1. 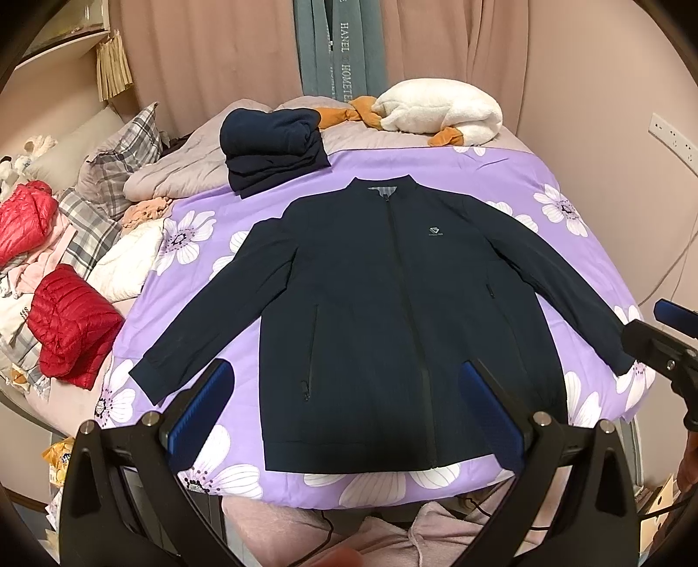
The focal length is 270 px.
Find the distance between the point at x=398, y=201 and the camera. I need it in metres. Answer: roughly 0.642m
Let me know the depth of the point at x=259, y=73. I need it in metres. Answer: roughly 1.026m
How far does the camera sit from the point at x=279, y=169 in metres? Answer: roughly 0.720m
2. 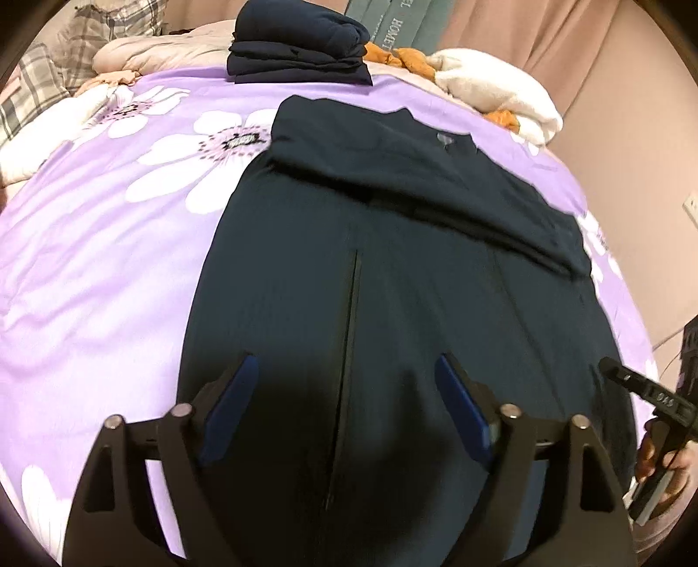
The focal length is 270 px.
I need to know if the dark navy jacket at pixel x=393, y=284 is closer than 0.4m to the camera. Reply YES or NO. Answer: YES
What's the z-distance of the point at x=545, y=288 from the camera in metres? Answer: roughly 0.244m
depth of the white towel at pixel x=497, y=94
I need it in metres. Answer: roughly 0.535m
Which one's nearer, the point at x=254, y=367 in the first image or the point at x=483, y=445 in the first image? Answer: the point at x=483, y=445 in the first image
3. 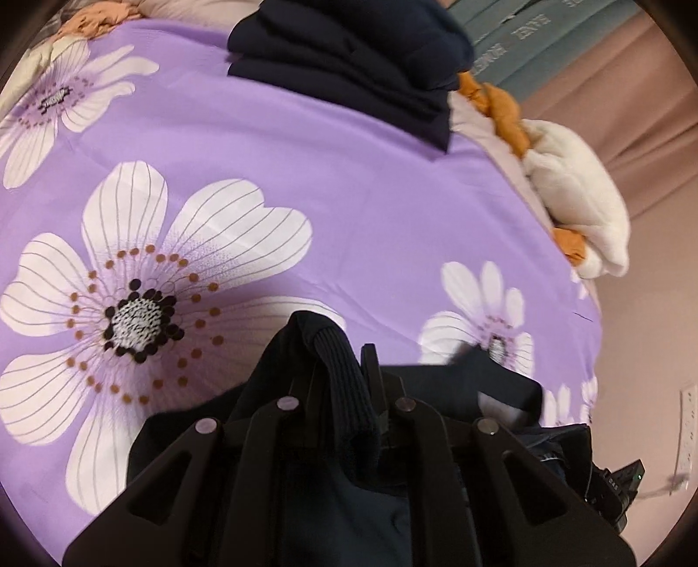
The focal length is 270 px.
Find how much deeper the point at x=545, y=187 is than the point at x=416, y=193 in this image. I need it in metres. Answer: roughly 0.163m
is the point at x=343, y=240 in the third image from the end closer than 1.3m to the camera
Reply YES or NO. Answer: YES
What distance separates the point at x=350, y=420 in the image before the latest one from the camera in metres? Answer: roughly 0.121m
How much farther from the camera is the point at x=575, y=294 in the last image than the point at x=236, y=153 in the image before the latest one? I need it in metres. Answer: 0.205m
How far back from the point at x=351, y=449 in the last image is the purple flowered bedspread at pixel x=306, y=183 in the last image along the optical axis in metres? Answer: roughly 0.144m
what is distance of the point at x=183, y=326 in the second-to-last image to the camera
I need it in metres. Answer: roughly 0.133m
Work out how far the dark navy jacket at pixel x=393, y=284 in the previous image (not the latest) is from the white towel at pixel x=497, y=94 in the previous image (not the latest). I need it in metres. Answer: roughly 0.766m
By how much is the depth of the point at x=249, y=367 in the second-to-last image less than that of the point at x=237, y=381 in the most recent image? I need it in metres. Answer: 0.032m
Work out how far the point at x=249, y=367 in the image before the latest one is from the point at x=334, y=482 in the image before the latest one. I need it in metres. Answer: roughly 0.068m
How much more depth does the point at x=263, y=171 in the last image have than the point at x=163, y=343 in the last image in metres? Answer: roughly 0.071m
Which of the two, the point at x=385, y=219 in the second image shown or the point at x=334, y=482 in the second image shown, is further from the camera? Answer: the point at x=385, y=219 in the second image shown
